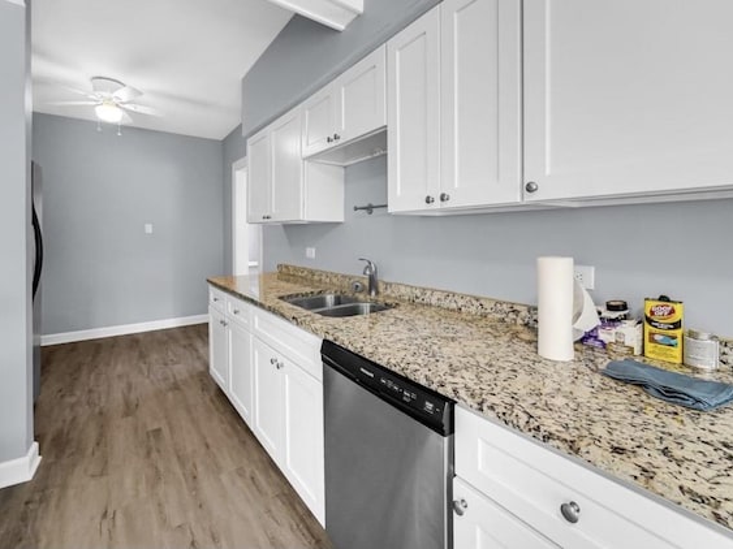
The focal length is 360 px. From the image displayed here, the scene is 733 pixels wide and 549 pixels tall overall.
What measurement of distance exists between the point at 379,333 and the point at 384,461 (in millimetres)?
419

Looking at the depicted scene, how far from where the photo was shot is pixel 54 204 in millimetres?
4243

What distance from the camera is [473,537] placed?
82 centimetres

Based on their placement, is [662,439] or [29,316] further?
[29,316]

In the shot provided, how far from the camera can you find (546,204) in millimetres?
1132

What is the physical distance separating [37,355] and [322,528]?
2531mm

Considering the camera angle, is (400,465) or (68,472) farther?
(68,472)

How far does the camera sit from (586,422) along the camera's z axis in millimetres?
676

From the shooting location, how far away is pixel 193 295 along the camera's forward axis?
5216mm

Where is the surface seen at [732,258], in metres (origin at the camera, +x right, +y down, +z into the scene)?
(0.95, -0.04, 0.92)

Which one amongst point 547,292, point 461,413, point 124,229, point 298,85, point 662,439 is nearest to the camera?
point 662,439

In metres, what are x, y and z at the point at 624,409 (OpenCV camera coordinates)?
(0.52, 0.27, 0.72)

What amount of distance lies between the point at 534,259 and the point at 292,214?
1.63 meters

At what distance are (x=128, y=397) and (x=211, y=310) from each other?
93cm

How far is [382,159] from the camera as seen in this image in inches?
83.8

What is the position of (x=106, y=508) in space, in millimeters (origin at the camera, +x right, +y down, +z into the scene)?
(-1200, 1078, 1706)

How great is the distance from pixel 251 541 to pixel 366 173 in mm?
1942

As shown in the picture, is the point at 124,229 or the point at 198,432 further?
the point at 124,229

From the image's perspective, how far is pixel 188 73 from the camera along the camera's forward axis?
3.29 m

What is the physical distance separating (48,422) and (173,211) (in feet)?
10.3

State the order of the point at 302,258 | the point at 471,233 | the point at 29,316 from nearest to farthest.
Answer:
the point at 471,233
the point at 29,316
the point at 302,258

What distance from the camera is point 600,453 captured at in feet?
1.94

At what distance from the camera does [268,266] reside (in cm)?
374
